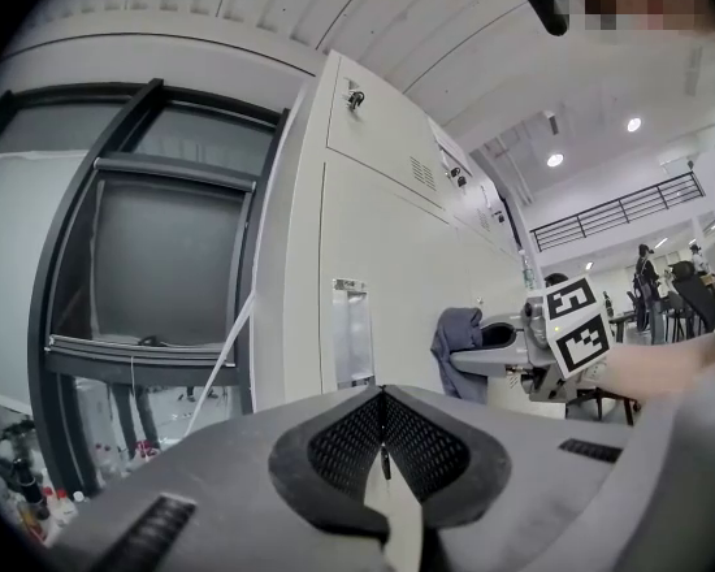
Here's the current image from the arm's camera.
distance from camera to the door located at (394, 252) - 24.8 centimeters.
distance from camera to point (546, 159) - 307.5 centimeters.
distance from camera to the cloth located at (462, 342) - 22.0 centimeters.
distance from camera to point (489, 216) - 56.4 centimeters.
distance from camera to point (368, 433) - 8.6 centimeters.
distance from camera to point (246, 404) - 66.5 centimeters.
